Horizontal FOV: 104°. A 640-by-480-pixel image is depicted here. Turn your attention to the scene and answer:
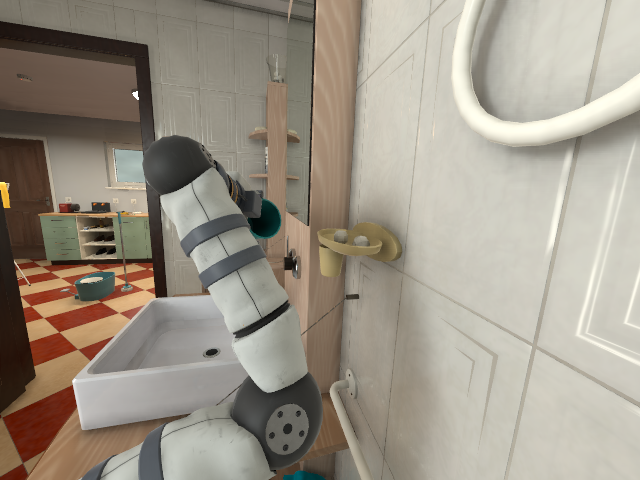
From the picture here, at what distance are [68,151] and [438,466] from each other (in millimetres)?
6124

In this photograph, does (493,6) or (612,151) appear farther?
(493,6)

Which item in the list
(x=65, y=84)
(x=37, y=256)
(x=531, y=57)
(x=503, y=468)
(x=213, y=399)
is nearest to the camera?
(x=531, y=57)

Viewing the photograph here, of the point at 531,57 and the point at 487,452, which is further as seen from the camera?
the point at 487,452

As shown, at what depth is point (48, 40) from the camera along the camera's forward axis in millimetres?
1323

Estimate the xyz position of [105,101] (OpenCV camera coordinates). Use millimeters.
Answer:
(-2878, -1858, 3370)

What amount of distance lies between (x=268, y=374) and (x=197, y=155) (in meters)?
0.221

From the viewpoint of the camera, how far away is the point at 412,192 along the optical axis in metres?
0.377

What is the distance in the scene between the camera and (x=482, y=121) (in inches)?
8.52

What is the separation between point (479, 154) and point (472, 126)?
0.048 meters

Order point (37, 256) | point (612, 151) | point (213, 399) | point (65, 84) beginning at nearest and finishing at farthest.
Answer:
point (612, 151) → point (213, 399) → point (65, 84) → point (37, 256)

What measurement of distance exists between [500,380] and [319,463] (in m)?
0.751

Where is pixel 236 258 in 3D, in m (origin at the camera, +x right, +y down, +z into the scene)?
(-0.079, 0.018, 0.239)

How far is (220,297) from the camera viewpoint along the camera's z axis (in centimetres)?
24.0

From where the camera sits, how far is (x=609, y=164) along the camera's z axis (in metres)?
0.166

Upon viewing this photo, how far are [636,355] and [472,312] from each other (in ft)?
0.403

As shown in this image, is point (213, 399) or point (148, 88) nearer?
point (213, 399)

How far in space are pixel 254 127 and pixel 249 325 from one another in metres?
1.675

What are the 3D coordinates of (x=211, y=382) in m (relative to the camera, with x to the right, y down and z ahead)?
(-0.270, 0.354, 0.625)

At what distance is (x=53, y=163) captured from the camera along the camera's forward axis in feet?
13.784

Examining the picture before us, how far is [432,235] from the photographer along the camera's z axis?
0.334 metres

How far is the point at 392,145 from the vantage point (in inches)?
16.95

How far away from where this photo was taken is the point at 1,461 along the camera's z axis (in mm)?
1199
